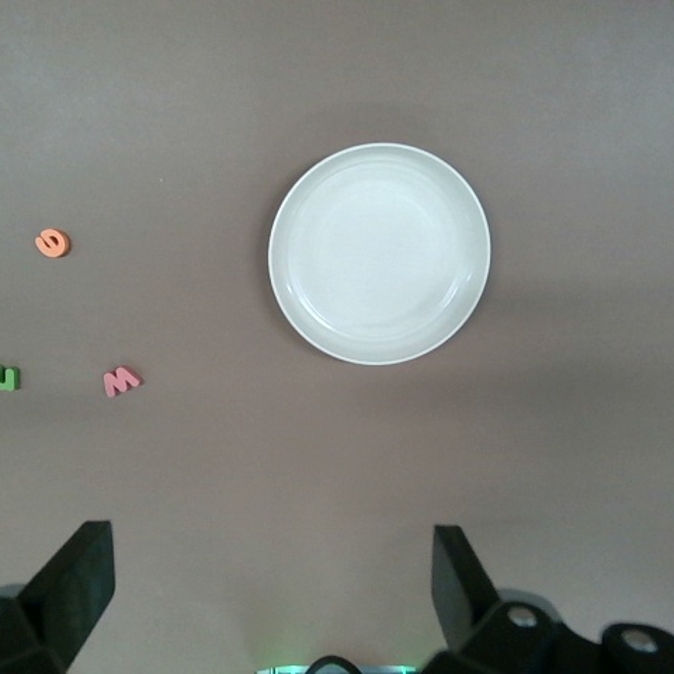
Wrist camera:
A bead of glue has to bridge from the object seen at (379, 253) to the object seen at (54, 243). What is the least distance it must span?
Around 185 millimeters
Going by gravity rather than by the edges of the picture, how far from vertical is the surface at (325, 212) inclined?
Around 83°
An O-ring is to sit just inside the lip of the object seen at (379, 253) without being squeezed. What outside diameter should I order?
Around 186 millimeters
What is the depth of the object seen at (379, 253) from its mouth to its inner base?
Around 17 millimeters
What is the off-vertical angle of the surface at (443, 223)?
Around 72°
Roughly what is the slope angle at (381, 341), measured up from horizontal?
Around 21°
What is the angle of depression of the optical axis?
Around 74°
